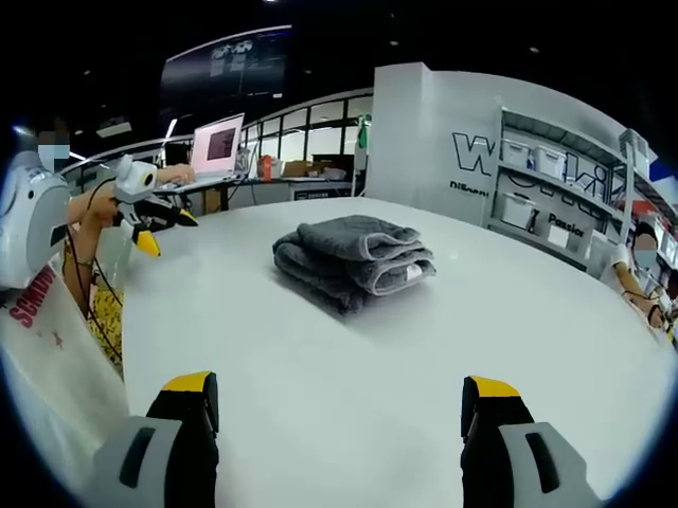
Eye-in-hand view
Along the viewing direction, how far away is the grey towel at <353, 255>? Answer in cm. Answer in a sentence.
The z-distance from the camera to the grey towel at <353, 255> is 24.1 cm.
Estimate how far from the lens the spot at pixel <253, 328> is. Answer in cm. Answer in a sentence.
The estimated depth of the spot at pixel <253, 328> from the camera is 21.5 cm.
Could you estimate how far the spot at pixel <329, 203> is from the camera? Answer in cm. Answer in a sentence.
From the viewpoint of this photo, the spot at pixel <329, 203> is 97.7 cm away.
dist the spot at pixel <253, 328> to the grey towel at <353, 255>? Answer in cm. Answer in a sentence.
The Euclidean distance from the spot at pixel <253, 328> to the grey towel at <353, 255> measures 13.2 cm.
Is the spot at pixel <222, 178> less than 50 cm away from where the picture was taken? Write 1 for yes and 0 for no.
0
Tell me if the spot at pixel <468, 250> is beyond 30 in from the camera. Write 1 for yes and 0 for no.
0
